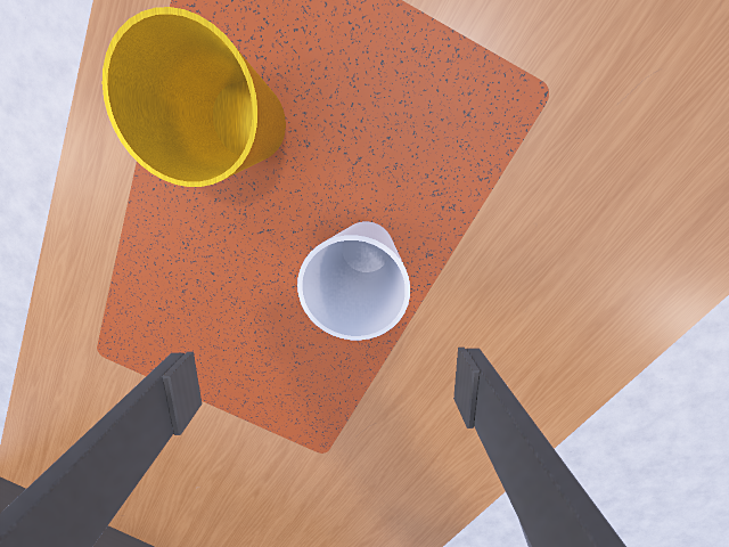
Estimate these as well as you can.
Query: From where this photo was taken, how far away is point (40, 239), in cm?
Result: The depth is 104.0 centimetres.
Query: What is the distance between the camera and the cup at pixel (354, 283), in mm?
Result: Depth: 275 millimetres.
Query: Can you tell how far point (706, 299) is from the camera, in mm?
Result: Estimated at 282 millimetres.
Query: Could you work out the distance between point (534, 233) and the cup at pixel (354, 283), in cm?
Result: Close to 15.9 centimetres.
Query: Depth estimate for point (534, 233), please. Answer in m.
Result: Its depth is about 0.276 metres.
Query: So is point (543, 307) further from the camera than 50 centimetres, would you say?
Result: no
